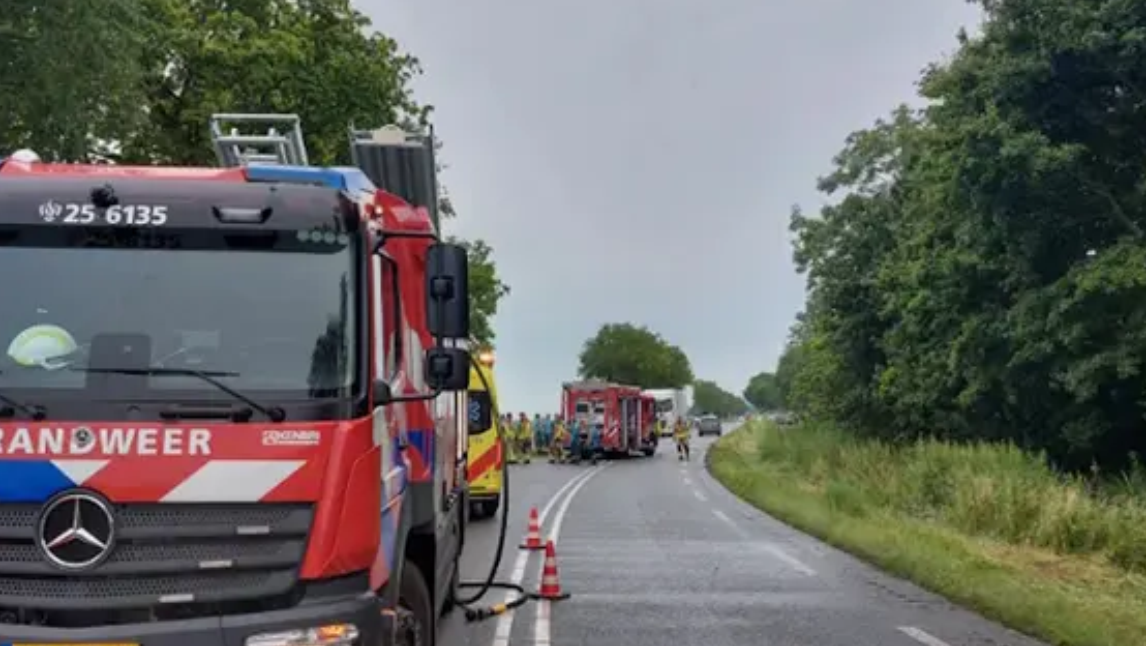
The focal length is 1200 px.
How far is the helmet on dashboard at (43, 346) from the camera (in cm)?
526.2
